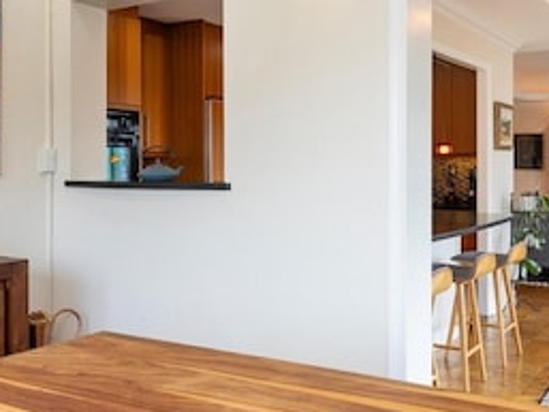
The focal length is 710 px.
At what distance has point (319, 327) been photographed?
2.78m

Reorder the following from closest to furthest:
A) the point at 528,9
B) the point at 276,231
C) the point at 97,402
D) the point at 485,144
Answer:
the point at 97,402, the point at 276,231, the point at 528,9, the point at 485,144

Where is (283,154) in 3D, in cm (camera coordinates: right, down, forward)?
(3, -21, 283)

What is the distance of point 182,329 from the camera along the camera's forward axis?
318cm

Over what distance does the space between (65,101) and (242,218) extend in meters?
1.22

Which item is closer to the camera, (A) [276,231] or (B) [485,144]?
(A) [276,231]

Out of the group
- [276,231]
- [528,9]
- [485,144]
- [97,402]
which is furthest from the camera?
[485,144]

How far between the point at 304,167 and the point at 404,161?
41 centimetres

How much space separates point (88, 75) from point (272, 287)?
1544 mm

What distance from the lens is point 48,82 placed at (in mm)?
3499

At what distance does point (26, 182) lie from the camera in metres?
3.42

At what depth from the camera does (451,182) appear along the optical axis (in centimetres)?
726

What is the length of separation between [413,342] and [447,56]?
11.1ft

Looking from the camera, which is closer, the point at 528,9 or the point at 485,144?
the point at 528,9

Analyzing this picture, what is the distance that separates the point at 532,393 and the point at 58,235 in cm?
259

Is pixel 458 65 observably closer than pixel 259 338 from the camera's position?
No

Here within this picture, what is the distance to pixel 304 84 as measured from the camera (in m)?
2.76

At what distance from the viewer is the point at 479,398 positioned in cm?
138

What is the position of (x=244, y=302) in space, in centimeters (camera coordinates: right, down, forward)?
(-13, 40, 299)

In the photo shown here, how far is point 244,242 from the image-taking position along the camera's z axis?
2971mm

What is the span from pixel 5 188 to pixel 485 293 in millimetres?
3854

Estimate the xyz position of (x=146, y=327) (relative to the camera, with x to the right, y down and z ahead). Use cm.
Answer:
(-60, 56, 331)

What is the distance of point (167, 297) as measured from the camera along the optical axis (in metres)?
3.23
